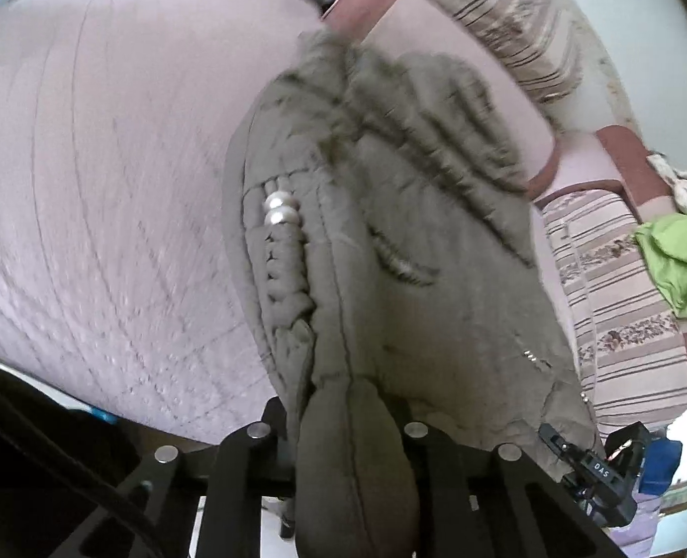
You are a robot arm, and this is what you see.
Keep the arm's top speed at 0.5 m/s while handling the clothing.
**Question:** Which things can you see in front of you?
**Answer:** A jacket, a pink cover, striped cushions, bright green cloth and black gripper parts.

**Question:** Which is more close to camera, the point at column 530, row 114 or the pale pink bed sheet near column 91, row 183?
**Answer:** pale pink bed sheet near column 91, row 183

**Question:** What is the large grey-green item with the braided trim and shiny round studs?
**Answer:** It is a padded jacket or coat.

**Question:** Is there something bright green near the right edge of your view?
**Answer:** Yes, there is.

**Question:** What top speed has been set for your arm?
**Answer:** 0.5 m/s

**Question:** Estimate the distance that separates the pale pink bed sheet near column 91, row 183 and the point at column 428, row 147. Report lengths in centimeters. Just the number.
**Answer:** 31.9

